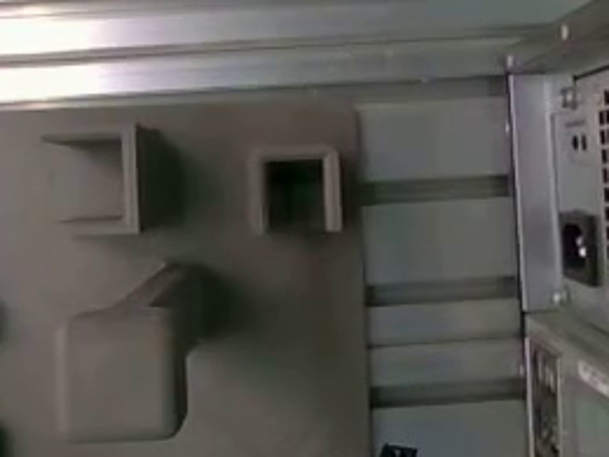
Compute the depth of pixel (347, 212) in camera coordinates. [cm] roughly 36.3 cm
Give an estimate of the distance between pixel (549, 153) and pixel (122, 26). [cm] roughly 17.4 cm
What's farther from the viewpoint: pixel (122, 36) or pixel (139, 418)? pixel (122, 36)
